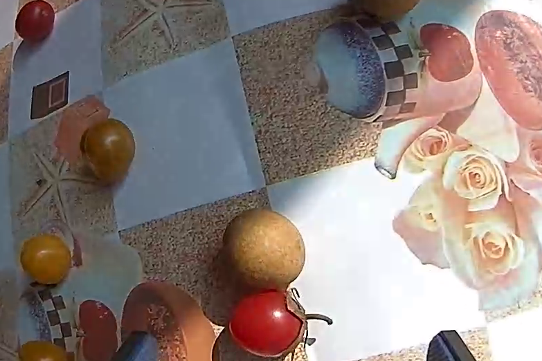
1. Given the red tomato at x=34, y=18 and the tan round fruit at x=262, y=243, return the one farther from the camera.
the red tomato
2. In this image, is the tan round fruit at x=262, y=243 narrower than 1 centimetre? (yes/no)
no
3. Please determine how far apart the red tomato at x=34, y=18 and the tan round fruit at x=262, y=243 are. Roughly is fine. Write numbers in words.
seventeen centimetres
